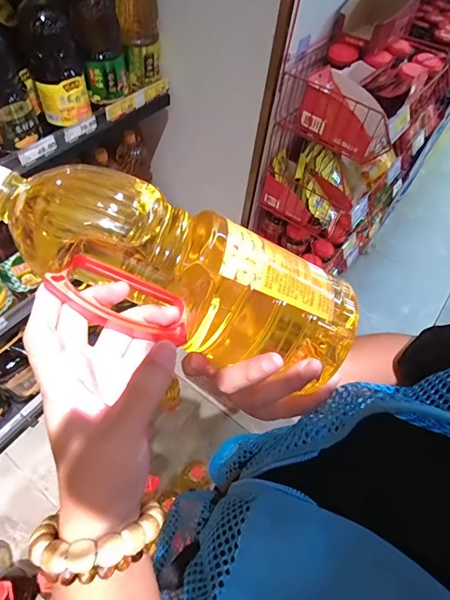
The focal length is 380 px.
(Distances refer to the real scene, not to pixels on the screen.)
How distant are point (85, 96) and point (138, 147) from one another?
0.287 metres

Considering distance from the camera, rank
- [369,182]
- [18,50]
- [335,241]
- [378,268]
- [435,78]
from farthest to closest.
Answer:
[378,268]
[335,241]
[369,182]
[435,78]
[18,50]

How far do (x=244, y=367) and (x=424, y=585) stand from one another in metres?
0.151

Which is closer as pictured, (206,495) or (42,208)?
(42,208)

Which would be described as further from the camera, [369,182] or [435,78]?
[369,182]

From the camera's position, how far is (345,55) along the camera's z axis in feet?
3.033

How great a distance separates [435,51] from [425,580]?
121.8 cm

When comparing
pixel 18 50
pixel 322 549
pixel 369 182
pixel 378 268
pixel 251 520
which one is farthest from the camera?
pixel 378 268

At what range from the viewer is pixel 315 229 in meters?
1.154

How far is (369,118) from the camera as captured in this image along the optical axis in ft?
2.714

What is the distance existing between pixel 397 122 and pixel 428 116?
0.666 m

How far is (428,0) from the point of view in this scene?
3.662 feet

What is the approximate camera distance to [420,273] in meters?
2.070

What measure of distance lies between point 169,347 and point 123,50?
0.938 metres

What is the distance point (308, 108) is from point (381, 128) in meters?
0.168

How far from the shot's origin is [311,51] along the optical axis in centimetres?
90.4

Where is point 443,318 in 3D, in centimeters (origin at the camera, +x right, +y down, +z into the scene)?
(116.1, 9.6, 204.6)

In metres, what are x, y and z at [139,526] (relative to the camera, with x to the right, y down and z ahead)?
(-0.051, 0.136, 0.229)

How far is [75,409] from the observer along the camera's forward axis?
210 millimetres

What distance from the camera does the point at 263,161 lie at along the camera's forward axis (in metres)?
1.079

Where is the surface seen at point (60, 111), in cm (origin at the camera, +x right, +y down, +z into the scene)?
(-36.9, -42.3, 84.0)

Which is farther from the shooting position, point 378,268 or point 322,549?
point 378,268

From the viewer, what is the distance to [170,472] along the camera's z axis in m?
1.421
